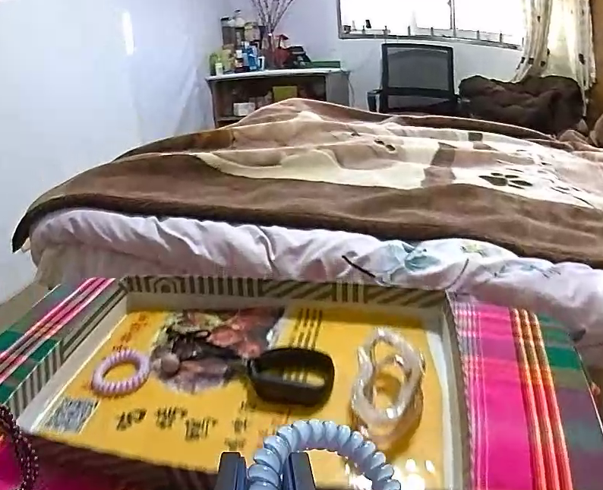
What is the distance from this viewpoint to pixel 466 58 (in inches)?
100.88

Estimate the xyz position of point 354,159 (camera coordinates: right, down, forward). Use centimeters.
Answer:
(13.5, -22.0, 118.0)

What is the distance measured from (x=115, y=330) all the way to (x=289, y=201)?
512mm

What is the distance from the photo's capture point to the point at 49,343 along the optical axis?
0.421 m

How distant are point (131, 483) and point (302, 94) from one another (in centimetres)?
267.3

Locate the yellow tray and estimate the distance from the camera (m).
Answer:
(456, 372), 0.324 m

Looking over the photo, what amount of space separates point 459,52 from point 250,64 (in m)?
1.246

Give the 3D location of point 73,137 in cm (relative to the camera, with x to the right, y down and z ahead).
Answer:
(-89.7, -47.5, 171.0)

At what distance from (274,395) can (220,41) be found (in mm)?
2861

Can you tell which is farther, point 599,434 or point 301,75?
point 301,75

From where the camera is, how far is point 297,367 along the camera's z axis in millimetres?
364

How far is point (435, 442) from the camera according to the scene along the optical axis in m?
0.287

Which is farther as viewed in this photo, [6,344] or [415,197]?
[415,197]

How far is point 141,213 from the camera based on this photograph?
86.5 centimetres

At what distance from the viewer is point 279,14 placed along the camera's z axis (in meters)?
2.804

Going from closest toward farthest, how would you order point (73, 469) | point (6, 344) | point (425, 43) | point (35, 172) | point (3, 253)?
point (73, 469) < point (6, 344) < point (3, 253) < point (35, 172) < point (425, 43)

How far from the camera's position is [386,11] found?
2.688 meters

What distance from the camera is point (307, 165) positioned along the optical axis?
111.8 cm
